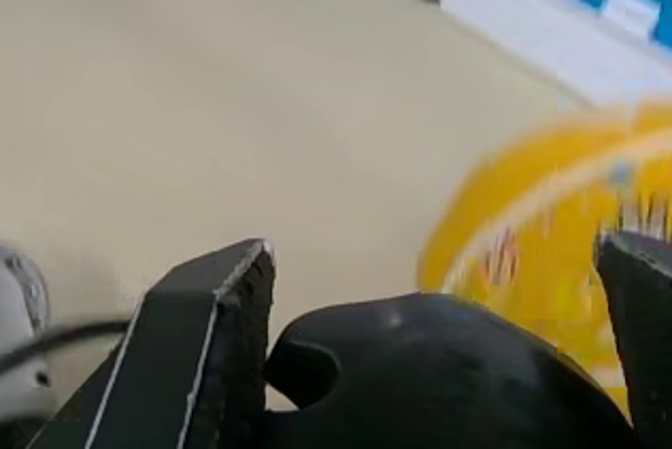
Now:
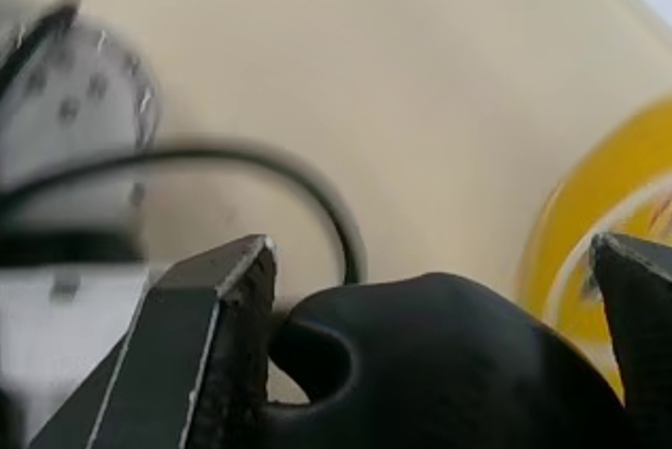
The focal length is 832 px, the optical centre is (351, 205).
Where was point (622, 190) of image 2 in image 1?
[458, 256]
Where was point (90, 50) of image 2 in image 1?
out of view
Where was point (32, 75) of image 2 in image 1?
out of view
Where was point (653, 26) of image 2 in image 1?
[522, 68]
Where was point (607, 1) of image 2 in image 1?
[474, 57]
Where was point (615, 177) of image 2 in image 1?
[453, 245]
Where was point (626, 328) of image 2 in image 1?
on the gripper
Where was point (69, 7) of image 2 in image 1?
out of view
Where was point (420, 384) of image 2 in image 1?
on the gripper
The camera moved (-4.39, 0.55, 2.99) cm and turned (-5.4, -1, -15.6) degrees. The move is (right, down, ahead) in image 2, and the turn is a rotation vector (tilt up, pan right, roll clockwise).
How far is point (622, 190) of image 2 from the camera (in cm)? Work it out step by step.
In image 1: (458, 256)
Lens distortion: small
Corrected for the turn = (458, 256) rotated by (5.4, 1, 15.6) degrees = (465, 207)
Shift in x = 465 − 622 = -157 px
Pixels from centre = 465 − 351 = 114 px
Depth = (focal length × move right − pixels from centre × move ahead) / shift = (832 × (-4.39) − 114 × 2.99) / (-157) = (-3652.48 − 340.86) / (-157) = -3993.34 / (-157) = 25.4 cm
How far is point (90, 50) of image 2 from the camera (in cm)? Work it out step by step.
In image 1: out of view, so can't triangulate
Depth ≈ 25.7 cm
